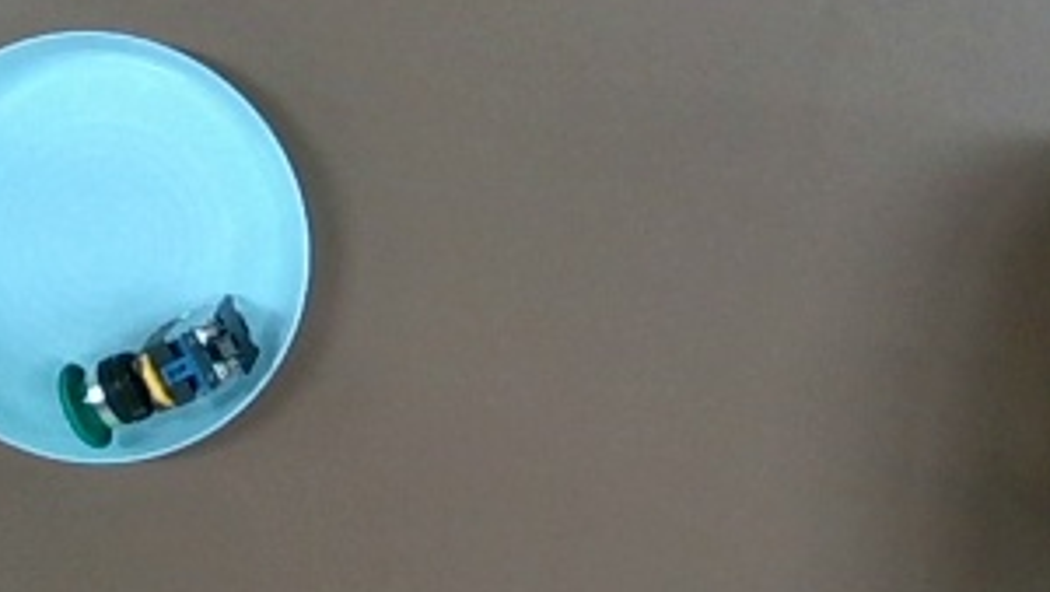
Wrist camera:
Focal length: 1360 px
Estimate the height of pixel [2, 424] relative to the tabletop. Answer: approx. 16 millimetres
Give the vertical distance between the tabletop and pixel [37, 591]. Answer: approx. 0 millimetres
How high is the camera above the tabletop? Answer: approx. 576 millimetres
